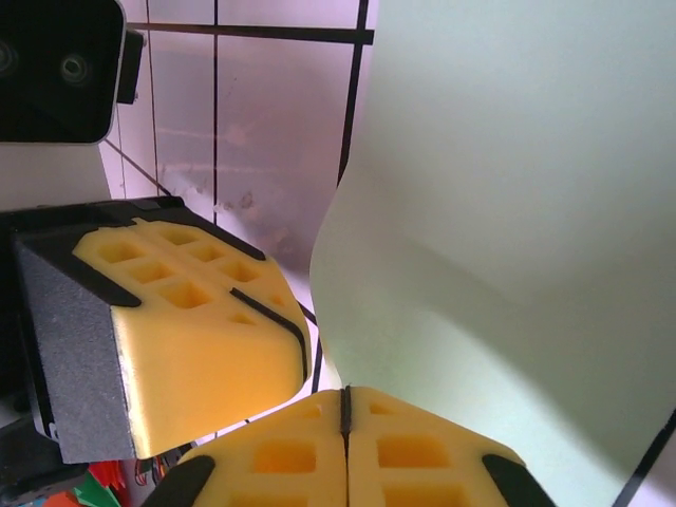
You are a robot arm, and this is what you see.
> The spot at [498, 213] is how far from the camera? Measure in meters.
It's 0.10 m away.
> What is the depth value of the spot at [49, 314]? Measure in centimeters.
Around 9 cm.
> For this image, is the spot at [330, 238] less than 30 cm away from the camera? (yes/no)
yes
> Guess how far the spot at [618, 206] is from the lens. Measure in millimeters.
Close to 77 mm.
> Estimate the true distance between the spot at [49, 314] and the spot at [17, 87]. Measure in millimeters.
It's about 58 mm.
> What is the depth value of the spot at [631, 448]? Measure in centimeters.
Maybe 8 cm.
